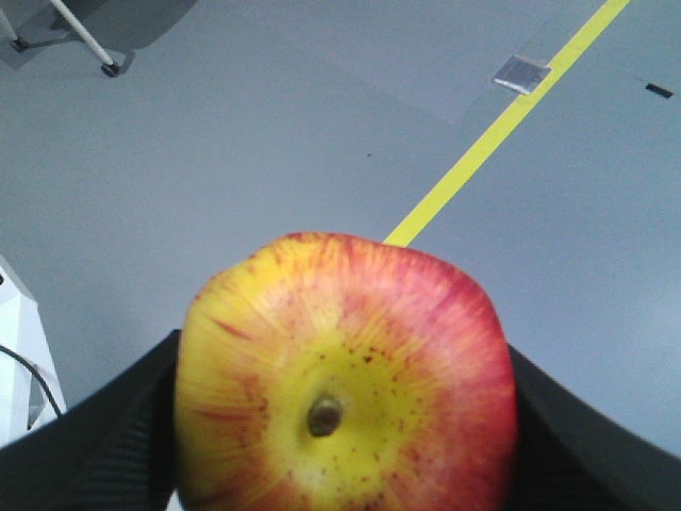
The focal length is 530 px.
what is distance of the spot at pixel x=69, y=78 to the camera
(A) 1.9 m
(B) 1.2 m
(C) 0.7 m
(A) 1.9 m
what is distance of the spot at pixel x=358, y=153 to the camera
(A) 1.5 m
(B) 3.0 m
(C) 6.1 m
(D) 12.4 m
(A) 1.5 m
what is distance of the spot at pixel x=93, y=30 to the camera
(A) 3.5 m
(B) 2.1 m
(B) 2.1 m
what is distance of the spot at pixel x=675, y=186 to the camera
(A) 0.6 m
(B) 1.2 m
(B) 1.2 m
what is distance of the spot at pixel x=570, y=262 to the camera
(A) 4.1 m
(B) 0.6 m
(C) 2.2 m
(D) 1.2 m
(D) 1.2 m
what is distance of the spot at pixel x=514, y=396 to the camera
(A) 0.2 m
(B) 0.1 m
(B) 0.1 m
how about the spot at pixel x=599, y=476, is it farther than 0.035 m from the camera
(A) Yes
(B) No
(A) Yes
